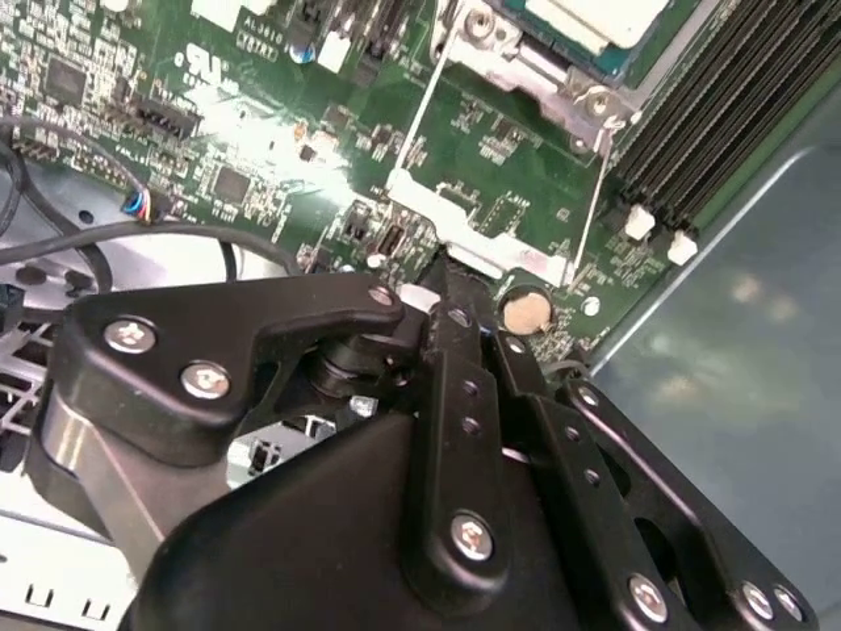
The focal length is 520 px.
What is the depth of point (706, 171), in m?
0.184
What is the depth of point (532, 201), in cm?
19.1
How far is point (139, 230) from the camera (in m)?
0.183
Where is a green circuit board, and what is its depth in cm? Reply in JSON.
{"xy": [293, 147], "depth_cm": 17.9}
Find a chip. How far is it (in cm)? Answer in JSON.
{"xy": [66, 84], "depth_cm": 16.7}
